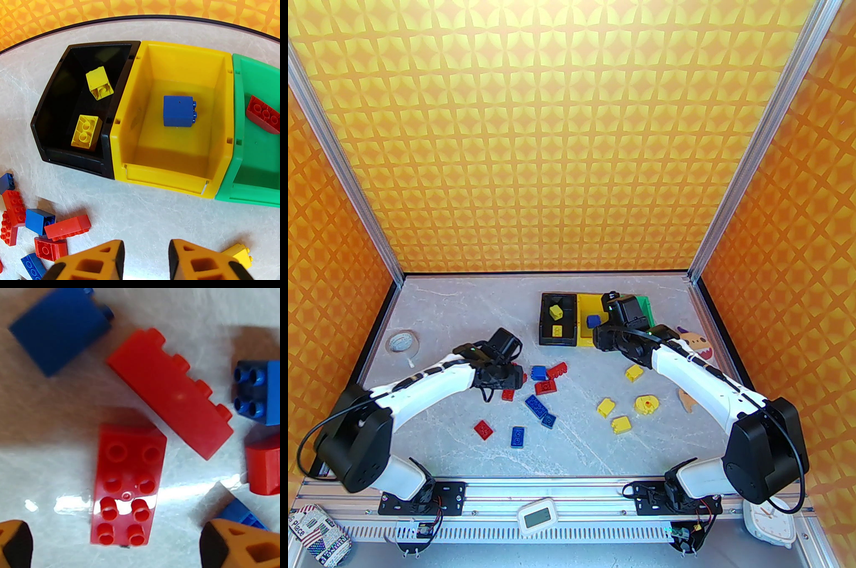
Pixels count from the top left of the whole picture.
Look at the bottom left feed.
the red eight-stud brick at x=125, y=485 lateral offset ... right: 0.014 m
